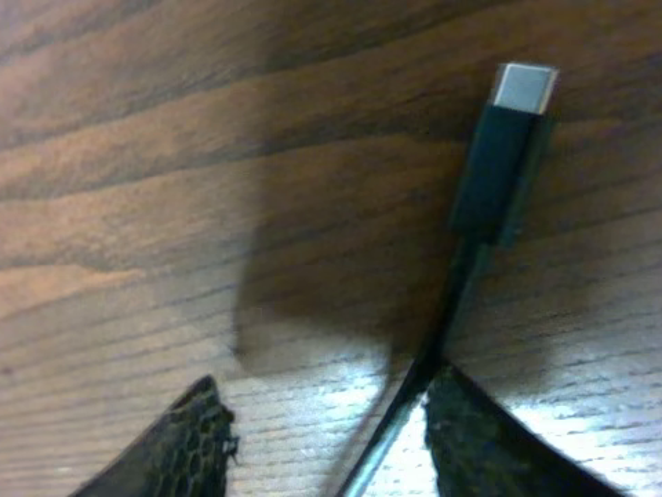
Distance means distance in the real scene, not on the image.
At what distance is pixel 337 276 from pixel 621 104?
2.35 inches

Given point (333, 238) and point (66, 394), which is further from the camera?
point (66, 394)

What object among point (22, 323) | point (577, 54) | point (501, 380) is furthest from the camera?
point (22, 323)

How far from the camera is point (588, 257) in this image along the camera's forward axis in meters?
0.084

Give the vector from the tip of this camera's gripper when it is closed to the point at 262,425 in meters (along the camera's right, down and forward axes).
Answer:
(-0.014, 0.011, 0.019)

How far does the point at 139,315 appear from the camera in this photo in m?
0.112

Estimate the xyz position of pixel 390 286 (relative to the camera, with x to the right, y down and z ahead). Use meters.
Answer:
(0.012, 0.008, 0.095)

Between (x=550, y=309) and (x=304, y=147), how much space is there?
58 millimetres

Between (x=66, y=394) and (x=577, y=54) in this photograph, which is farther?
(x=66, y=394)

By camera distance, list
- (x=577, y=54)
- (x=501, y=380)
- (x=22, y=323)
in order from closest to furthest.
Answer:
(x=577, y=54)
(x=501, y=380)
(x=22, y=323)

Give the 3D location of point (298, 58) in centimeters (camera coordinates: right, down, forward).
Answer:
(-0.6, -3.6, 8.5)

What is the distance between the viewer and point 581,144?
7.9 cm

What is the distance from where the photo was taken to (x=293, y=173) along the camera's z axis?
0.302 ft

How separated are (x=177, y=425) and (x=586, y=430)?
3.21 inches

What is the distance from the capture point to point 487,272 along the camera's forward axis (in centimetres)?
8.9

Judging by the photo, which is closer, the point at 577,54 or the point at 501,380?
the point at 577,54

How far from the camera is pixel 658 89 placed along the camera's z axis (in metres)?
0.074

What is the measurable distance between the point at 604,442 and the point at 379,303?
0.054m

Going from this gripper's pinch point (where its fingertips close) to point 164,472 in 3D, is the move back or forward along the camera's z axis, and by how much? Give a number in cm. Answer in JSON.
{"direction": "back", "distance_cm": 2.8}

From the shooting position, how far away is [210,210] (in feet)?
0.325

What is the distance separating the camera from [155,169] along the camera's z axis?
0.325 ft

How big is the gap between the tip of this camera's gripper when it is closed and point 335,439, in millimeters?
20

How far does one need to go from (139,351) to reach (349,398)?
0.056 metres

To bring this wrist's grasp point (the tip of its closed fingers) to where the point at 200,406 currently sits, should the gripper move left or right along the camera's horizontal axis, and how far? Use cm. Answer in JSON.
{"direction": "left", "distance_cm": 2.1}

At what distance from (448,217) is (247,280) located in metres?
0.046

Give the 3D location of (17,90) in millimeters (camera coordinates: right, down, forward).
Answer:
(-74, -37, 101)

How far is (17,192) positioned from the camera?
11.0cm
